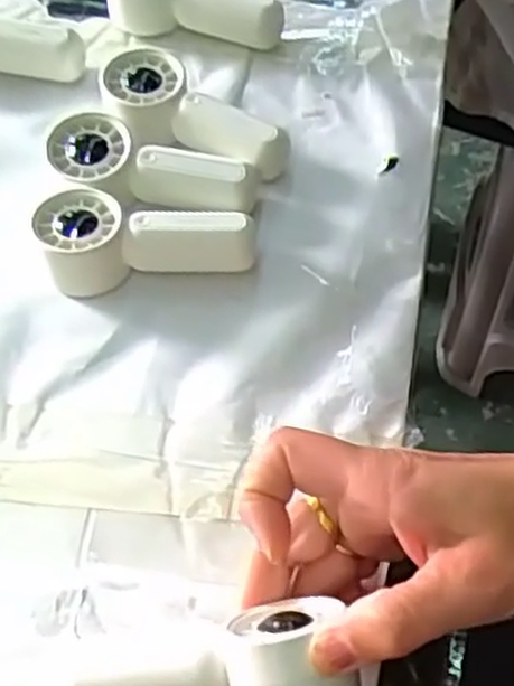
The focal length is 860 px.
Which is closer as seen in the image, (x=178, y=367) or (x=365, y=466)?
(x=365, y=466)

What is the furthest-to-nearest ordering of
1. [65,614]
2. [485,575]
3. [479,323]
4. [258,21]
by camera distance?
[479,323] → [258,21] → [65,614] → [485,575]

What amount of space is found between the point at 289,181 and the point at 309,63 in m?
0.096

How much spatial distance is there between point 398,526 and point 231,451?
0.420ft

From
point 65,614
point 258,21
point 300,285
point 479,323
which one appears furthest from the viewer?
point 479,323

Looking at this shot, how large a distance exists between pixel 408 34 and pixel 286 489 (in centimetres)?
34.6

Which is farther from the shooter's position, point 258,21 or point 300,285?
point 258,21

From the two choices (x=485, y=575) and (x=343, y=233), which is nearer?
(x=485, y=575)

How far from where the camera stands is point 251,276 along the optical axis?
1.506ft

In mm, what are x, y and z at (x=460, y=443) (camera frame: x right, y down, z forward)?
(289, 143, 1203)

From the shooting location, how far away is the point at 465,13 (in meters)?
0.796

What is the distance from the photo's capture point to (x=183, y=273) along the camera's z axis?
0.458 m

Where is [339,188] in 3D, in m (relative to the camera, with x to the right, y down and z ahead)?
(0.046, -0.084, 0.484)

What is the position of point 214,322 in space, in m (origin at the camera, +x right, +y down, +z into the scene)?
(-0.021, -0.010, 0.447)

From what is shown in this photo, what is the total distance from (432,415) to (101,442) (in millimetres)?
873

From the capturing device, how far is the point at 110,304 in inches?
17.87

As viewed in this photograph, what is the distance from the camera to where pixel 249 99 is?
535mm

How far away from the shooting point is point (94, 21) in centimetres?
58.0

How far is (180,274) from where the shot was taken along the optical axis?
18.04 inches

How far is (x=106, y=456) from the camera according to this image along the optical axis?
40.8 cm

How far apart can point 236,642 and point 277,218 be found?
25.4cm

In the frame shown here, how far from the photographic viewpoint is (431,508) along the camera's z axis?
0.291 meters

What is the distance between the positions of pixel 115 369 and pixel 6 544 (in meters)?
0.099
